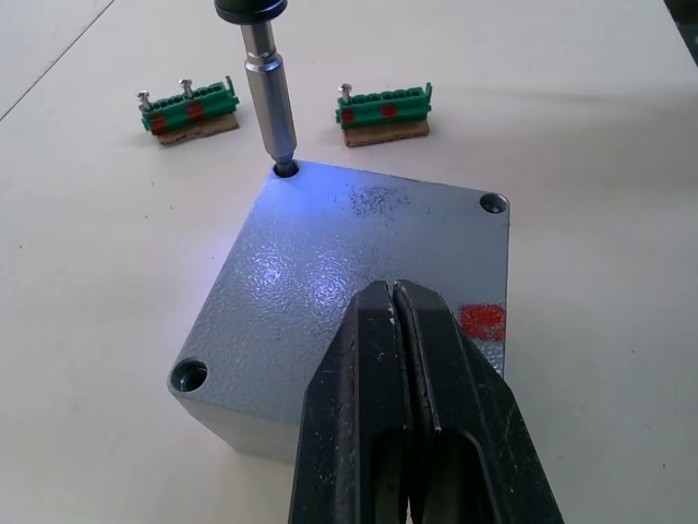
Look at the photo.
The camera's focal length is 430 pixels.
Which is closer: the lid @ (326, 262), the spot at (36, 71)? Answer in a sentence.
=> Of the two, the lid @ (326, 262) and the spot at (36, 71), the one nearest the camera is the lid @ (326, 262).
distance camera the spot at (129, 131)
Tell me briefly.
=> The spot at (129, 131) is at a depth of 22.9 centimeters.
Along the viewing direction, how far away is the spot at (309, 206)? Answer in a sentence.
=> The z-distance from the camera to the spot at (309, 206) is 12.7 centimeters.
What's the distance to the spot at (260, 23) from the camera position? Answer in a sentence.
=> Measured from the camera, the spot at (260, 23) is 10.0 centimeters away.
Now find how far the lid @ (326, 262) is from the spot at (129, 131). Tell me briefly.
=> Straight-line distance, the spot at (129, 131) to the lid @ (326, 262): 17.4 centimeters.
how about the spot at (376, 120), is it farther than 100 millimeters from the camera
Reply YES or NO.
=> YES.
